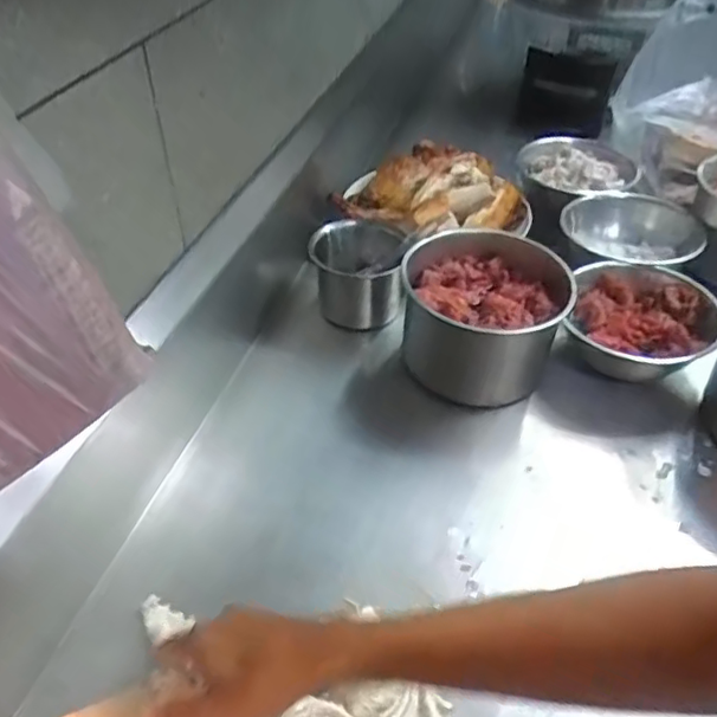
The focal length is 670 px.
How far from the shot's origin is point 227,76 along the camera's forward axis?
698 millimetres

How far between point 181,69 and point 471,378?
0.39m

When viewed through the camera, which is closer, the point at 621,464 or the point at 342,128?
the point at 621,464

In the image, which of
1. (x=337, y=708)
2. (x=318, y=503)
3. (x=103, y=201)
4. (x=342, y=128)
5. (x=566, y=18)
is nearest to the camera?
(x=337, y=708)

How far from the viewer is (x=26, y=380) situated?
30.8cm

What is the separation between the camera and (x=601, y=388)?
709 mm

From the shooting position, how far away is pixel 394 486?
2.011 ft

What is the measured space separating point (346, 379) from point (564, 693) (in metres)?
0.41

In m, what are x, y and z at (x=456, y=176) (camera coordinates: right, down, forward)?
(0.130, -0.241, 0.891)

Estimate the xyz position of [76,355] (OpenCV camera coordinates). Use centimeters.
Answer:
(-13.5, -0.1, 32.0)

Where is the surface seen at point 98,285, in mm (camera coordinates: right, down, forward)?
(-123, -34, 316)

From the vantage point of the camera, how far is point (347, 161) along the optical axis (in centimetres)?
162.2

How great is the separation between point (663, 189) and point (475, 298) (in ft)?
1.26

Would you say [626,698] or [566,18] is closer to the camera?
[626,698]

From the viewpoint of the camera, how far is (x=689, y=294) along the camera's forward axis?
0.73 meters

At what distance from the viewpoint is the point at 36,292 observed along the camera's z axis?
0.953 ft

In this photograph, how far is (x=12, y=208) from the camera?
27.0cm

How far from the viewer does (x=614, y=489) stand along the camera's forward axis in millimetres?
631

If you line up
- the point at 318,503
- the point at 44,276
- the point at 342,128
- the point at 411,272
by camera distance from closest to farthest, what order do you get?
1. the point at 44,276
2. the point at 318,503
3. the point at 411,272
4. the point at 342,128

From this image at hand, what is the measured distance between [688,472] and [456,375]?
236 millimetres

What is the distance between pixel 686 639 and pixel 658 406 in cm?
38.9

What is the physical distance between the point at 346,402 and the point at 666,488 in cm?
31.6

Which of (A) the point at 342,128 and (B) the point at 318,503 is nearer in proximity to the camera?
(B) the point at 318,503
